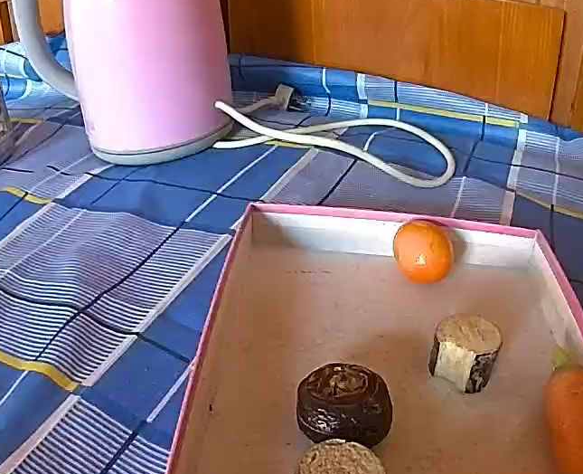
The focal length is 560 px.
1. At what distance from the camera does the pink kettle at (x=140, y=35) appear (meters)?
Approx. 0.440 meters.
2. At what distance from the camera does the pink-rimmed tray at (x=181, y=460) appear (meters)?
Approx. 0.197 meters.
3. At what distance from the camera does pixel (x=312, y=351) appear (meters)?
Approx. 0.280 meters.
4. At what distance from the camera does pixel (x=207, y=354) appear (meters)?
Approx. 0.245 meters.
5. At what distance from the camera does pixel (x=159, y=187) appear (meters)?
Approx. 0.446 meters.
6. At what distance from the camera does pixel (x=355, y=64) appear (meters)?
Approx. 0.596 meters.
